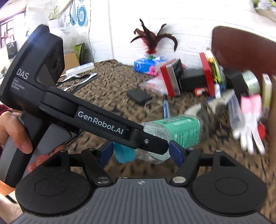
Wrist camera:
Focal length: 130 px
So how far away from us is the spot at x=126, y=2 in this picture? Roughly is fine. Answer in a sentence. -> The distance between the lens and the spot at x=126, y=2 is 54 centimeters.
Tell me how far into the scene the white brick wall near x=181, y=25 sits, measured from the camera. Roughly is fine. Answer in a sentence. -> The white brick wall near x=181, y=25 appears at a camera distance of 45 centimeters.
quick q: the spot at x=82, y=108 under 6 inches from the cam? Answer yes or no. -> Yes
